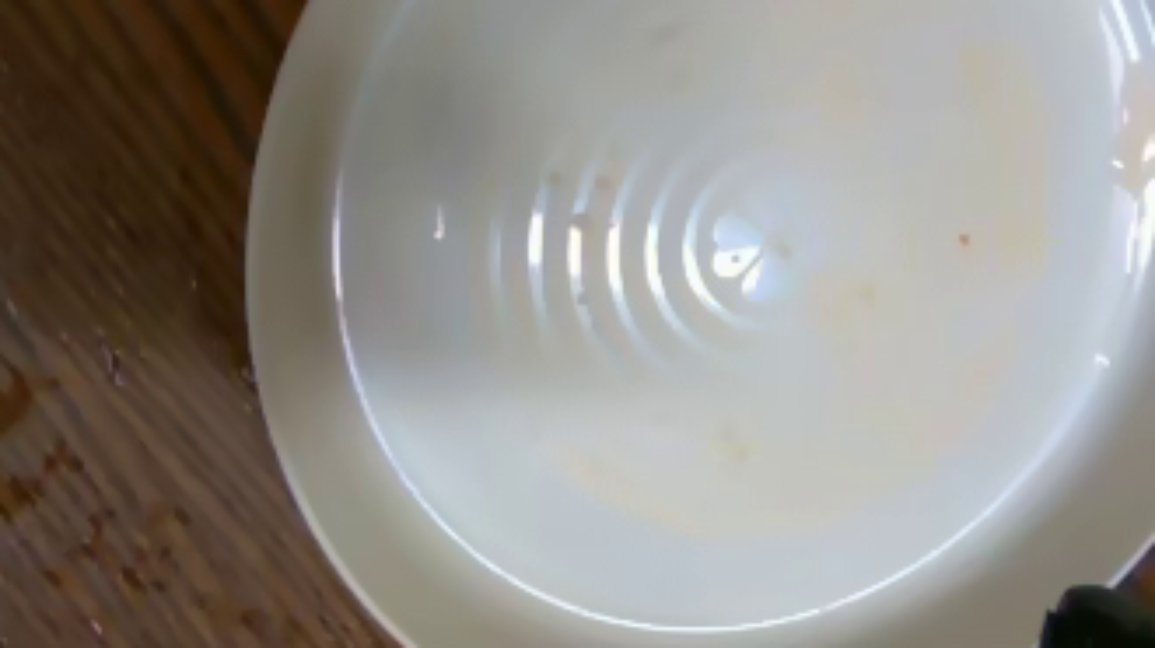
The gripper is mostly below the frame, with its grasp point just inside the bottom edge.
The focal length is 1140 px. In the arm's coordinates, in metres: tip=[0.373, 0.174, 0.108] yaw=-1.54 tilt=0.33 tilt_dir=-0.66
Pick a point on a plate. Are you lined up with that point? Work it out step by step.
Plate: pixel (764, 232)
Spot straight below the gripper: (351, 298)
Error right in the image: about 0.078 m
Error up in the image: about 0.010 m
Image right, in the arm's axes = (cos(yaw), sin(yaw)) = (cos(-1.54), sin(-1.54)) = (0.031, -1.000)
Image up, in the arm's axes = (-sin(yaw), cos(yaw)) = (1.000, 0.031)
Move = error right * image right + error up * image up = 0.078 * (0.031, -1.000) + 0.010 * (1.000, 0.031) = (0.012, -0.078) m
Goal = tip + move = (0.373, 0.174) + (0.012, -0.078) = (0.385, 0.096) m
Length of the move = sqrt(0.012^2 + (-0.078)^2) = 0.079 m
Lined up (within 0.02 m)? 0.079 >= 0.02, so no
